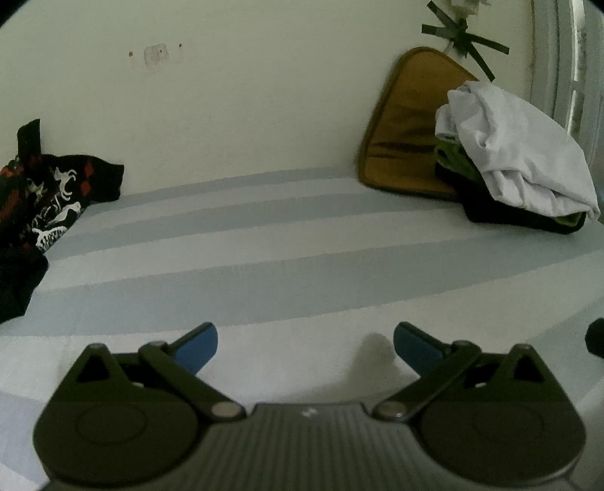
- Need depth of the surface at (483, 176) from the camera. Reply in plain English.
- 23.9 cm, roughly.
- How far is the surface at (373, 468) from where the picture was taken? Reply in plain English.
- The camera is 3.9 cm from the surface at (373, 468).
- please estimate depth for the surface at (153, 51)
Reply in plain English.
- About 27.4 cm.
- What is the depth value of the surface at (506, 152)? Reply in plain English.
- I'd say 21.8 cm.
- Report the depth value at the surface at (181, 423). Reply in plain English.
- About 5.0 cm.
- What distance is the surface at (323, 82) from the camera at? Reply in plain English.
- 36.4 cm or so.
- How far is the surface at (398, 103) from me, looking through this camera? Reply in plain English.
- The depth is 38.2 cm.
